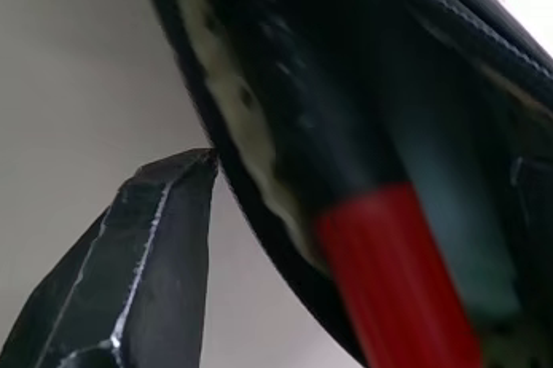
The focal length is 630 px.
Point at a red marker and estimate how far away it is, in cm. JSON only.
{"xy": [396, 292], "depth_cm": 8.8}
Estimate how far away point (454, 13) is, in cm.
8.4
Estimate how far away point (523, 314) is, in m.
0.098
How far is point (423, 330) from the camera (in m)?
0.088
